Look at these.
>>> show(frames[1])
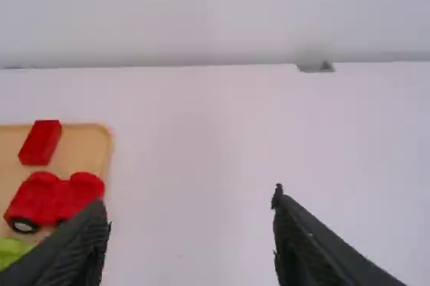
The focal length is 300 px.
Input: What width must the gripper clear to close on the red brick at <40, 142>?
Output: 0.038 m
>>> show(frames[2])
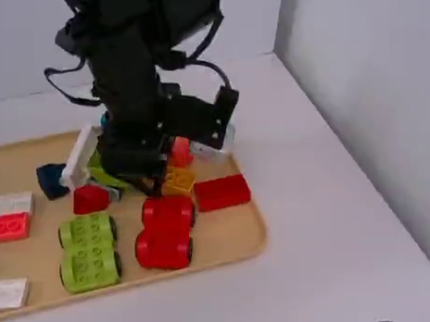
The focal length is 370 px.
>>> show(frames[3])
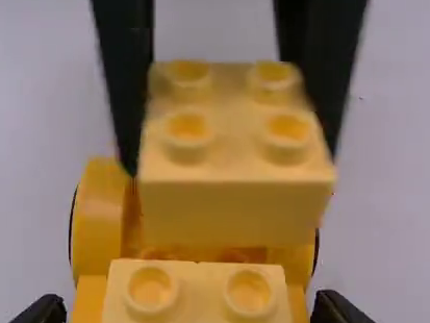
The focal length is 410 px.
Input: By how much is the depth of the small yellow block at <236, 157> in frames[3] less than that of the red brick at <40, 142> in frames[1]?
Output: 0.308 m
